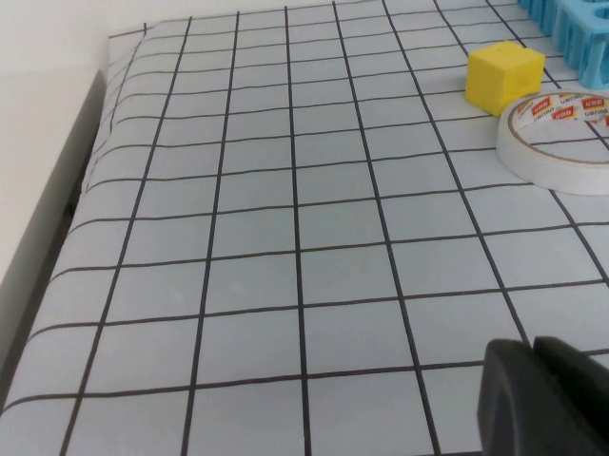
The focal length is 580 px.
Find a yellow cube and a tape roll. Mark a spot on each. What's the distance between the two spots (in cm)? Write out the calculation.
Yellow cube: at (504, 75), depth ≈ 38.5 cm
Tape roll: at (557, 133), depth ≈ 38.8 cm
Offset across the image ≈ 5.2 cm
Depth offset = 38.8 - 38.5 = 0.3 cm
Distance = √(offset across the image² + depth offset²) = √(5.2² + 0.3²) = 5.2 cm
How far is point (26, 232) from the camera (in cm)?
43.6
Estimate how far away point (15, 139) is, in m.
0.540
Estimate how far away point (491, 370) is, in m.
0.109
